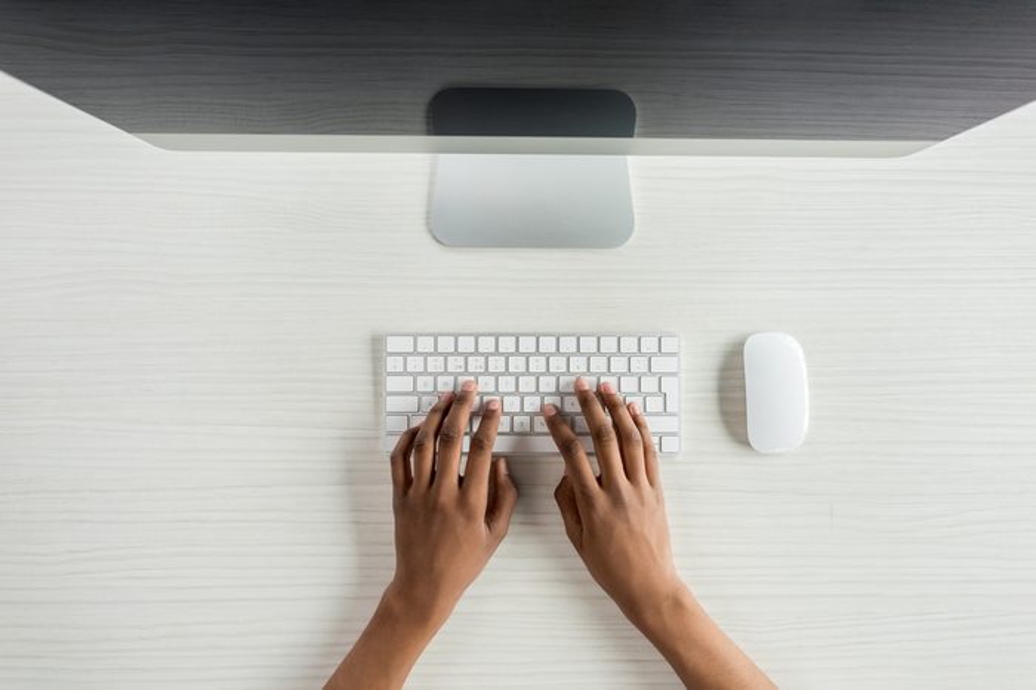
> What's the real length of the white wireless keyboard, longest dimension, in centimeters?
28.1
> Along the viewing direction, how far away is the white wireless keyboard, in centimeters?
79.6
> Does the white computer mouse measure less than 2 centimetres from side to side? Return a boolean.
false
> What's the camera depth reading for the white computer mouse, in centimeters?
78.7
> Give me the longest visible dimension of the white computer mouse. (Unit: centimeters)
11.2
